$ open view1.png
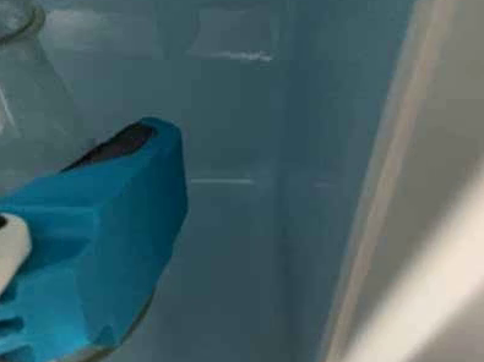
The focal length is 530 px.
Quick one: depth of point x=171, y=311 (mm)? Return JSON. {"value_mm": 190}
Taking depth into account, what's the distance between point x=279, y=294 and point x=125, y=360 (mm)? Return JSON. {"value_mm": 60}
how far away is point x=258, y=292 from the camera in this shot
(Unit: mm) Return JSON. {"value_mm": 198}
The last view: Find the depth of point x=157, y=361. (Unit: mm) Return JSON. {"value_mm": 176}
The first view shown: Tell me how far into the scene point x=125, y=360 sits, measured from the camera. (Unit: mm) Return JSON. {"value_mm": 176}
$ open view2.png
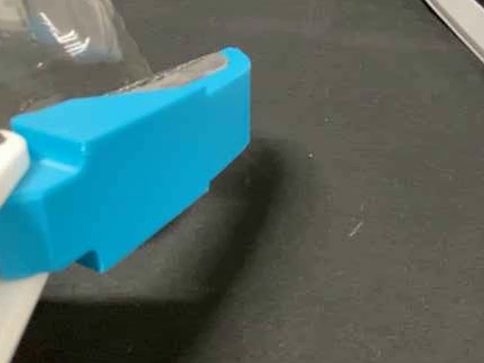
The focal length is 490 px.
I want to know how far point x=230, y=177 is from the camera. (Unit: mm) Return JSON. {"value_mm": 204}
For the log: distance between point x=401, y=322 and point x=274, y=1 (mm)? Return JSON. {"value_mm": 192}
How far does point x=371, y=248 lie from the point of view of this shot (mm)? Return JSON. {"value_mm": 186}
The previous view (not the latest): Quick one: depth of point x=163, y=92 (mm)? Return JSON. {"value_mm": 218}
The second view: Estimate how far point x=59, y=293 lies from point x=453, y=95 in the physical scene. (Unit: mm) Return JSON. {"value_mm": 196}
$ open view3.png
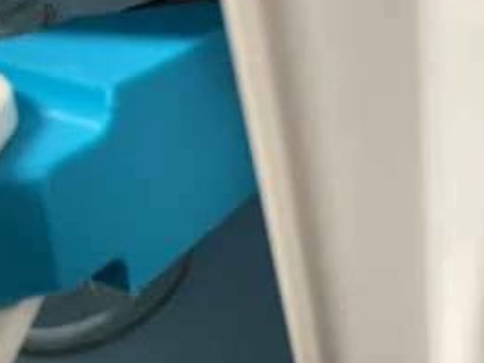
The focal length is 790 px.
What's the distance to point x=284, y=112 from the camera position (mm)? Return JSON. {"value_mm": 72}
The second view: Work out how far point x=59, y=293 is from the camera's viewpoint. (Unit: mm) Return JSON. {"value_mm": 170}
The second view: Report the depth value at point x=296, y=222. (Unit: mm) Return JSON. {"value_mm": 192}
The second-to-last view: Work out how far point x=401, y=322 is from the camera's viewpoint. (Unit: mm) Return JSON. {"value_mm": 170}
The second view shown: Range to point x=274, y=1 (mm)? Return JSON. {"value_mm": 281}
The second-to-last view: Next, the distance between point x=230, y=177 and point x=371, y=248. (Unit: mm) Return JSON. {"value_mm": 62}
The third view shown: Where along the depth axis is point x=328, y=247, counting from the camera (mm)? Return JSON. {"value_mm": 80}
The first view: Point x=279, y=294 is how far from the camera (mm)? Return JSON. {"value_mm": 197}
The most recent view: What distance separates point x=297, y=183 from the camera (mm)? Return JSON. {"value_mm": 76}
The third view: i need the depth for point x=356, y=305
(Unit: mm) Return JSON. {"value_mm": 82}
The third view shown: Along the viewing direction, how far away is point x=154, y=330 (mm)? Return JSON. {"value_mm": 294}
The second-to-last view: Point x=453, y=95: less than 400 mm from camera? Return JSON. {"value": true}
